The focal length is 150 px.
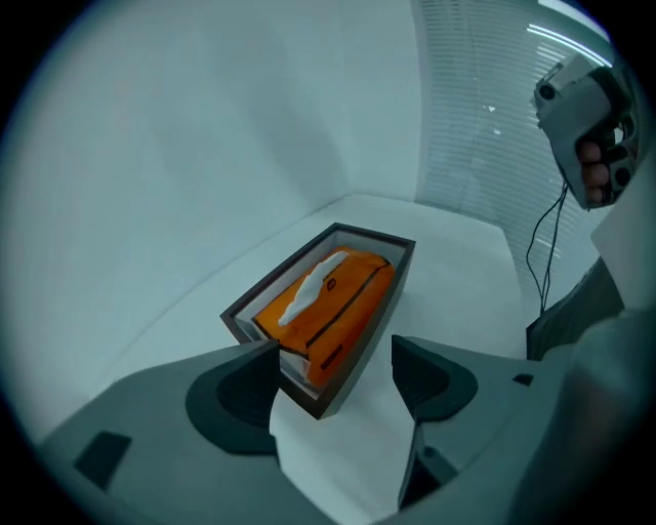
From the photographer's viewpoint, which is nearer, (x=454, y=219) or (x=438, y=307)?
(x=438, y=307)

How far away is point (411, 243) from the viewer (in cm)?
22.8

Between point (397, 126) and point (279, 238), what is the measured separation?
25.70 inches

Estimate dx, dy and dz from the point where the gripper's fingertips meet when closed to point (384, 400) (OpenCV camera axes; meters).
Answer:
(0.067, 0.138, 0.057)

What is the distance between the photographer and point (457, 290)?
0.277 m

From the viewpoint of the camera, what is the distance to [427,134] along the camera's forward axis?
17.20 inches

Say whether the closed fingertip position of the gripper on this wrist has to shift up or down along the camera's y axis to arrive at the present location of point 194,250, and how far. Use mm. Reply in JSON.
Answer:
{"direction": "up", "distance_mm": 88}

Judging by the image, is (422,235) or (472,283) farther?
(422,235)

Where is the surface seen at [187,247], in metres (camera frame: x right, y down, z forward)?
(-0.388, -0.042, 0.327)

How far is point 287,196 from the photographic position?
51.8cm

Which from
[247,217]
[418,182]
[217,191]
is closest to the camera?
[217,191]

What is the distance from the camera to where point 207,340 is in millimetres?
258

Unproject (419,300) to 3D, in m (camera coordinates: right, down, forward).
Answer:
(0.175, 0.075, 0.277)

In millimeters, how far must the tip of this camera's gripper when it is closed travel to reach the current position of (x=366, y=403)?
158

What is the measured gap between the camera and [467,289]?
0.273m

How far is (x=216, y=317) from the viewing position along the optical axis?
0.304 m

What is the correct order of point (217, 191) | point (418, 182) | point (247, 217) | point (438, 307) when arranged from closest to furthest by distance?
1. point (438, 307)
2. point (217, 191)
3. point (247, 217)
4. point (418, 182)

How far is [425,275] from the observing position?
32.4cm

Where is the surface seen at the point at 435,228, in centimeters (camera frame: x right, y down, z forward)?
(35.4, -12.0, 46.4)

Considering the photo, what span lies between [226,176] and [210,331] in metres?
0.393

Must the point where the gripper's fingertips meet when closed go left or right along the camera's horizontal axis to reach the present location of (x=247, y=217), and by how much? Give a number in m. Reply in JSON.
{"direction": "left", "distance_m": 0.268}

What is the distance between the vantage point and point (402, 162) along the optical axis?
579mm

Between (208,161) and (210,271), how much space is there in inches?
12.22

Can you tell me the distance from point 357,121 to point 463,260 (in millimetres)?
706

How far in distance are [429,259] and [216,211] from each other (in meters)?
0.586

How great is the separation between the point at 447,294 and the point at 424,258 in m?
0.118

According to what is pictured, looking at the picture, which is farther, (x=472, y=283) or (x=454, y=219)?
(x=454, y=219)
